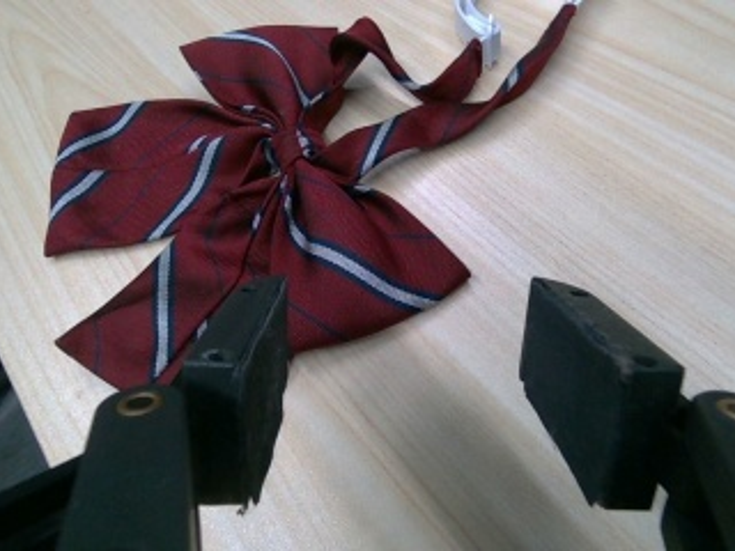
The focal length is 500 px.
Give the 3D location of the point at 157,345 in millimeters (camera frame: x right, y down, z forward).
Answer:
(-64, 21, 151)

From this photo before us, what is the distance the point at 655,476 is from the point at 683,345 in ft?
0.237

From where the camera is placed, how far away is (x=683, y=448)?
6.7 cm

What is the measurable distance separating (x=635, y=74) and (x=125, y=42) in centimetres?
20.7

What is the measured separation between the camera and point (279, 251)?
0.148 meters

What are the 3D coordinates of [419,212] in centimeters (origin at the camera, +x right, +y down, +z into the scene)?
(1.6, -2.0, 15.9)

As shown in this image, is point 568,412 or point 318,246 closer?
point 568,412

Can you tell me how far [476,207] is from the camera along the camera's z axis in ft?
0.514

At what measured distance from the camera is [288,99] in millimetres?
168

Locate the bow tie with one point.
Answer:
(251,219)

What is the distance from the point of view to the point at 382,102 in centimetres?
18.1

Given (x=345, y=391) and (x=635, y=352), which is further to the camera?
(x=345, y=391)

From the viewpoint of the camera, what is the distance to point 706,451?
0.199 feet

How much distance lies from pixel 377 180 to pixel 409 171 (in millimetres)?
11

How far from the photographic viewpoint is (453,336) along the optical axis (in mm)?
141

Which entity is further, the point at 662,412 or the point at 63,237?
the point at 63,237

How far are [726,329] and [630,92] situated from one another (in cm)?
8.2

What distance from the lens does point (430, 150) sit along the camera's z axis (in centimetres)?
16.8
